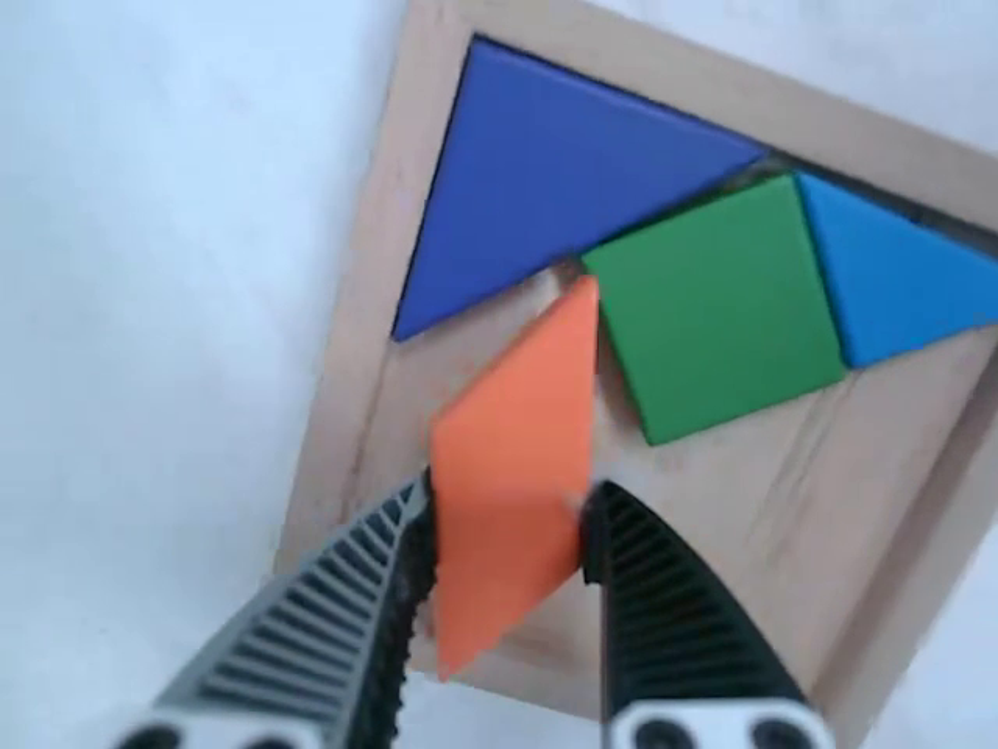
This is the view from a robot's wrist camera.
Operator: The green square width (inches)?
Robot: 1.3
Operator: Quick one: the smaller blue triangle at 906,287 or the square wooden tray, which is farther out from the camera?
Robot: square wooden tray
